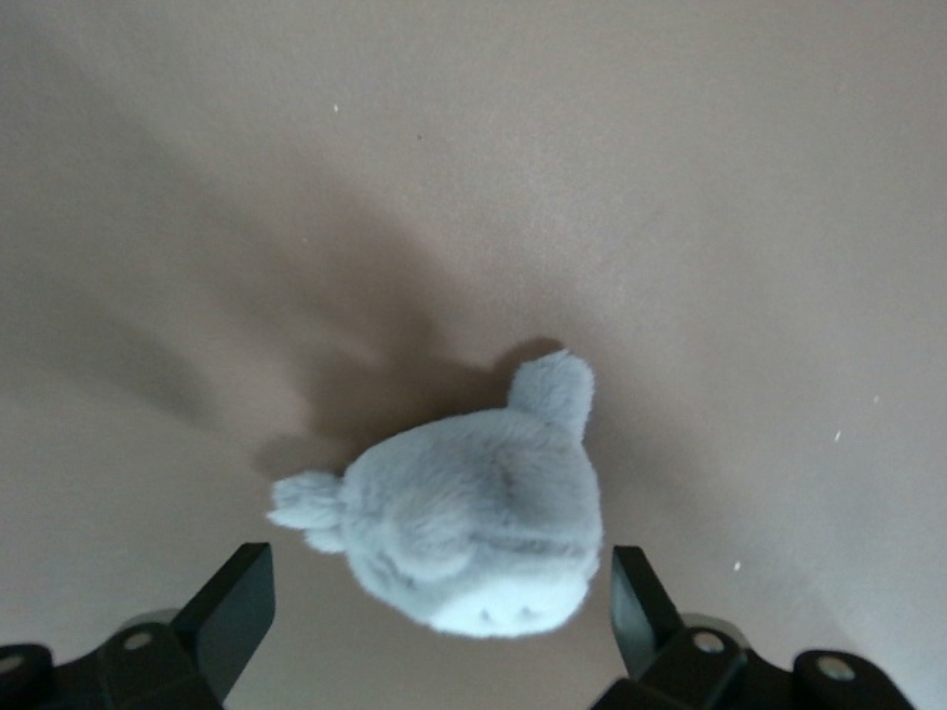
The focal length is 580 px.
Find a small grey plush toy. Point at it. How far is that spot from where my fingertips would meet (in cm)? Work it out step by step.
Where the fingertips would meet: at (442, 578), depth: about 16.4 cm
Small grey plush toy: at (465, 521), depth: about 17.4 cm
Ahead = object depth - fingertip depth = 17.4 - 16.4 = 1.0 cm
Right of the fingertips: about 0.6 cm
Down from the fingertips: about -1.4 cm
Distance = sqrt(ahead^2 + right^2 + down^2) = sqrt(1.0^2 + 0.6^2 + (-1.4)^2) = 1.8 cm
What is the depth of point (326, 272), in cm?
18.7
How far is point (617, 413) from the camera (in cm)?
23.9
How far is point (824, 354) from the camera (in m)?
0.251
